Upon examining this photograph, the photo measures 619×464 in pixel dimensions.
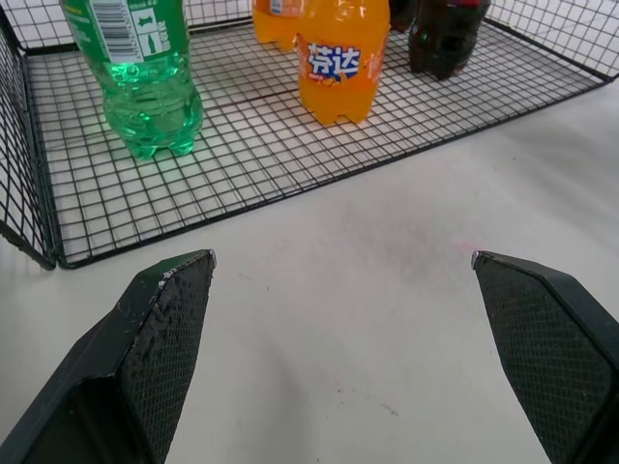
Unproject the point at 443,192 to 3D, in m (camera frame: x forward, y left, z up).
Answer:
(0.253, -0.088, 0.027)

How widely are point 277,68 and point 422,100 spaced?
0.13m

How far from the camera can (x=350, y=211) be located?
23.6cm

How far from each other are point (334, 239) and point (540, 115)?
0.764 feet

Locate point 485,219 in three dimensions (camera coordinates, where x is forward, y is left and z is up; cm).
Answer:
(23.9, -11.0, 0.8)

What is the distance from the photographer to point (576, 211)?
0.25m

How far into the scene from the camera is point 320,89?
0.881 ft

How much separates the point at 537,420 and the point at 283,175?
0.667 ft

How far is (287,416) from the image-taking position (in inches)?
6.17

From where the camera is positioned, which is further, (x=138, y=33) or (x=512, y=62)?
(x=512, y=62)

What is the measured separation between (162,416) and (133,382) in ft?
0.04

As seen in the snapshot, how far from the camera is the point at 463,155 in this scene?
0.28 m

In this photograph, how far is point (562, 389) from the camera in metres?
0.07

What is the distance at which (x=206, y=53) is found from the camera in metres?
0.36

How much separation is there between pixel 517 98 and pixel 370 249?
232mm

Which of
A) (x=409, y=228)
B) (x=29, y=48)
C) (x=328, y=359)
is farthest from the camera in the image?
(x=29, y=48)

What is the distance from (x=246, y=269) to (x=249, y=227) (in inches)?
1.18

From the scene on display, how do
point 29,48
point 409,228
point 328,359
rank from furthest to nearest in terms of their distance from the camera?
point 29,48
point 409,228
point 328,359

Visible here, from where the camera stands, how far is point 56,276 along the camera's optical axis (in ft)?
0.64

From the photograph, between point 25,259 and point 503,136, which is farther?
point 503,136

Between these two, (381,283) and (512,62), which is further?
(512,62)

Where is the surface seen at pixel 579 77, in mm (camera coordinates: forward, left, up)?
(367, -262, 151)

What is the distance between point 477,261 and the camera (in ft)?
0.34
